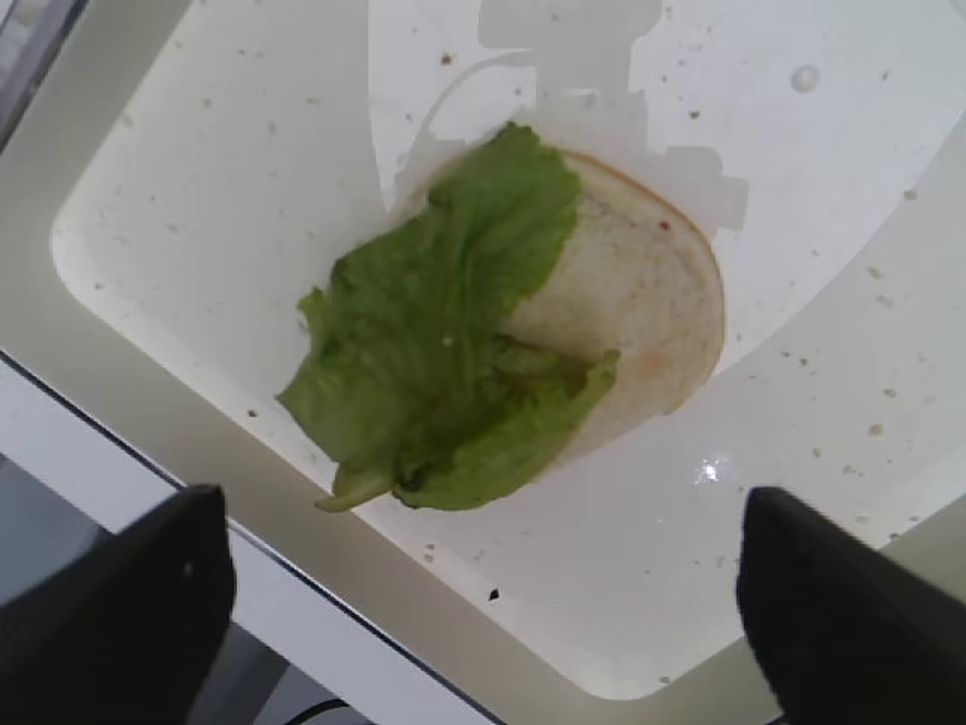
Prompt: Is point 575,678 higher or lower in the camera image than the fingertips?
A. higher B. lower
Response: B

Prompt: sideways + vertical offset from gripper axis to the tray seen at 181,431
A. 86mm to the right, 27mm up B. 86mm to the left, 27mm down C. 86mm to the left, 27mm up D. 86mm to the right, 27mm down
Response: B

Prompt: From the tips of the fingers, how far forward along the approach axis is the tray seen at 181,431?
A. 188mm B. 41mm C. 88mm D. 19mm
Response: C

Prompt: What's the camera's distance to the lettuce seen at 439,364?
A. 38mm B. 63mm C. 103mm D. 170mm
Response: D

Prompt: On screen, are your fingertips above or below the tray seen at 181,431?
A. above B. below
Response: B

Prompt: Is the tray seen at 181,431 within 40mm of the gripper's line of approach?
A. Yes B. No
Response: B

